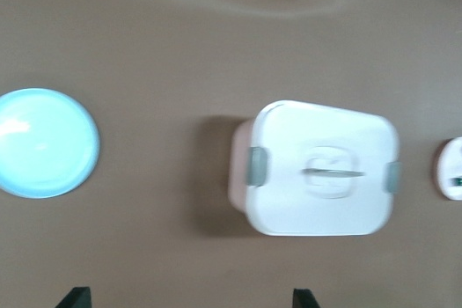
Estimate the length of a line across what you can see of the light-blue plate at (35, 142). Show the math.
True span ≈ 18.5 cm
Edges: (36, 88), (36, 197)
Apparent span = 197 - 88 = 109 px
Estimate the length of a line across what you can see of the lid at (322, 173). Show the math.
True span ≈ 23.8 cm
Edges: (319, 235), (327, 107)
Apparent span = √((327 - 319)² + (235 - 107)²) = 128 px
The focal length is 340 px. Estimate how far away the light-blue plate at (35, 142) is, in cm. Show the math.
Depth = focal length × true span / apparent span = 340 × 18.5 / 109 = 57.7 cm
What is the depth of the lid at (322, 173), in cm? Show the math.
Depth = focal length × true span / apparent span = 340 × 23.8 / 128 = 63.2 cm
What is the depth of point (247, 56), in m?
0.72
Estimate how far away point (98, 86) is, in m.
0.62
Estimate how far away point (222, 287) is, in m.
0.74
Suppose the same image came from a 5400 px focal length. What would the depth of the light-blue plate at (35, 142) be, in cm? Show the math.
Depth = focal length × true span / apparent span = 5400 × 18.5 / 109 = 916.5 cm
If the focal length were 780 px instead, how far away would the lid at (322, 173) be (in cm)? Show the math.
Depth = focal length × true span / apparent span = 780 × 23.8 / 128 = 145.0 cm
